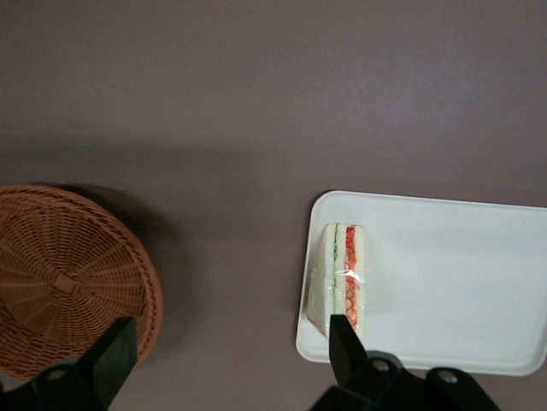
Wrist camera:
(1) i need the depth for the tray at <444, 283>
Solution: 18.7 inches
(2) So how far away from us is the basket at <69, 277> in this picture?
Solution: 18.1 inches
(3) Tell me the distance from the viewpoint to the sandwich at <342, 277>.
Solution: 16.6 inches
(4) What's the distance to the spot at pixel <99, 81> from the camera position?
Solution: 15.9 inches
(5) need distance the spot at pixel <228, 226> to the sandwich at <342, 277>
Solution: 6.5 inches
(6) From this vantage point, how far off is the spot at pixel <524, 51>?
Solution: 15.4 inches
